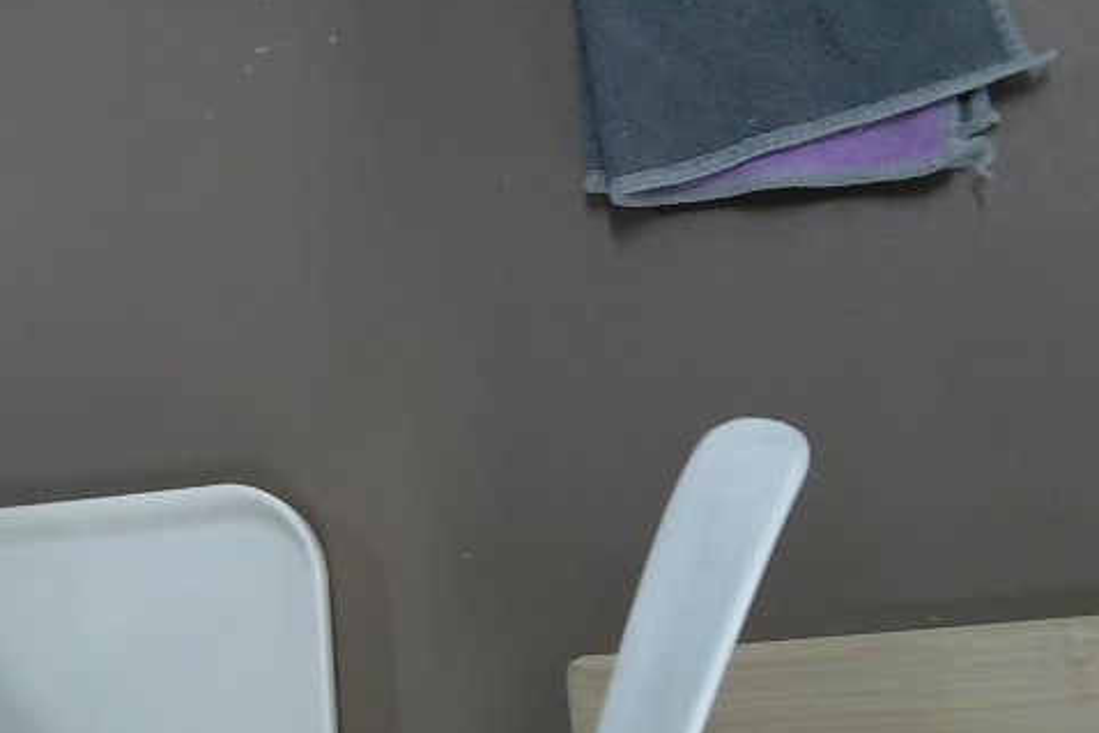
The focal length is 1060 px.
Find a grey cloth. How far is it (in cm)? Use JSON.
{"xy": [771, 5], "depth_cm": 33.1}
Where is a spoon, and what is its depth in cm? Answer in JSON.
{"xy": [741, 481], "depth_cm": 17.5}
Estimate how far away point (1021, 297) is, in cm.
31.0
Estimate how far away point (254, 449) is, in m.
0.365
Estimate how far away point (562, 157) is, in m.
0.350
